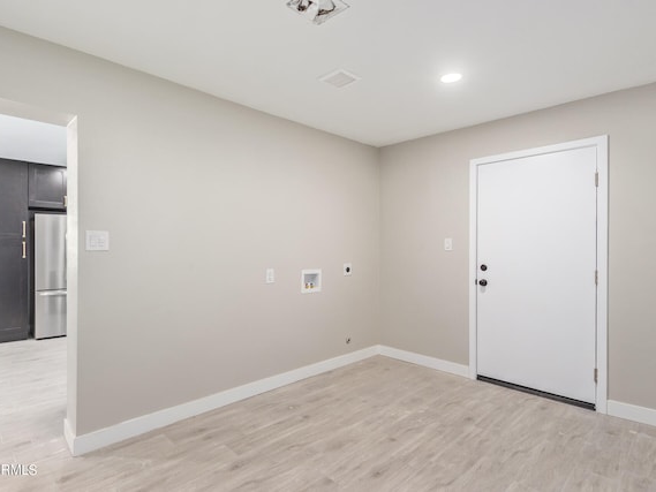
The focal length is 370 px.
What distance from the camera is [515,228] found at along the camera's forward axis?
3387 millimetres

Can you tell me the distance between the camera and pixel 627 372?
2.81m

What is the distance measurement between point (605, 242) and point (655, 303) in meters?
0.53

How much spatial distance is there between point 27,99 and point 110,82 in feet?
1.60

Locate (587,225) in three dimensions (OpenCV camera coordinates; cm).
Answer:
(210, -17, 299)

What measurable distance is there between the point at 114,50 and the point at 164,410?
2439 millimetres

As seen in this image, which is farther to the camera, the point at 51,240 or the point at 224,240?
the point at 51,240

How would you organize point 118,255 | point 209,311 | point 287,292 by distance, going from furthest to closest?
1. point 287,292
2. point 209,311
3. point 118,255

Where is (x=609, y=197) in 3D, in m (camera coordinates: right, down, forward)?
(2.20, -0.38, 2.89)

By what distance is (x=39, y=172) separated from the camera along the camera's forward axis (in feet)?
17.4

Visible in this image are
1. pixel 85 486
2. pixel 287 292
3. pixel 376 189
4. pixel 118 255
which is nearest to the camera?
pixel 85 486

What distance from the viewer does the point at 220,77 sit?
2.62m

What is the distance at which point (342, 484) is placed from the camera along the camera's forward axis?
2.03 m

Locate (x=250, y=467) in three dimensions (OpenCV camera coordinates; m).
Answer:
(-0.46, 1.31, 2.17)

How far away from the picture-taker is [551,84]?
107 inches

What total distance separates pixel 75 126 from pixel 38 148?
3003 mm

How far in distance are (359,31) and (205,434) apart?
2746 mm

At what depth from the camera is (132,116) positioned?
98.6 inches

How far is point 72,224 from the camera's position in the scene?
7.79ft

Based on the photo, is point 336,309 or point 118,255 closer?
point 118,255

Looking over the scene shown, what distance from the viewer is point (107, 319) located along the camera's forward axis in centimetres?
239

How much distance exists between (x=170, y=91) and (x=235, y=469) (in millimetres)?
2578

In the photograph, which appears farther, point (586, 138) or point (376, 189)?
point (376, 189)
